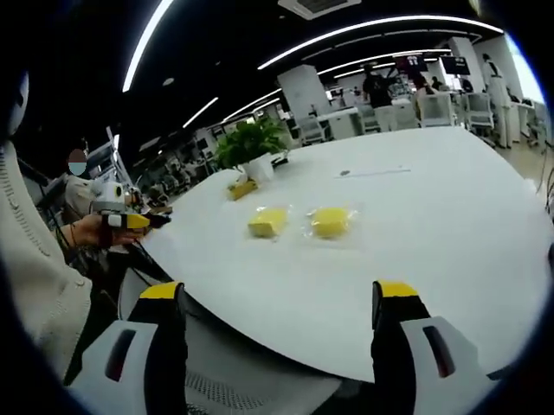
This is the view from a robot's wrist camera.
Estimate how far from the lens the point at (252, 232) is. 0.523 meters.
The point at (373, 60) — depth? 3.798 meters.
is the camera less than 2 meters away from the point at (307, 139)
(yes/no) No.
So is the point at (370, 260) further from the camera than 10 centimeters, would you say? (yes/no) Yes.
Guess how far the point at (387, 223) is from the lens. 0.343 meters.
